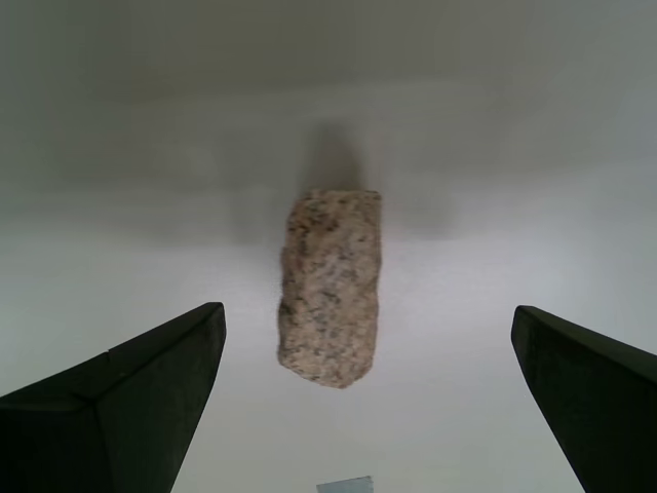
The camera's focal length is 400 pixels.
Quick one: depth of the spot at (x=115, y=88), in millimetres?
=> 122
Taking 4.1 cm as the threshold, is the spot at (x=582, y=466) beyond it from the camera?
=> Yes.
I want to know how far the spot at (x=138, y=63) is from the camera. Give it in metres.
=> 0.120
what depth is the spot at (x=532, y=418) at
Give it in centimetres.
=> 18.4
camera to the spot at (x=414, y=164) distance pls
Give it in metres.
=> 0.137
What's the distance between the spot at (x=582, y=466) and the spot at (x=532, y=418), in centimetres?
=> 11.6
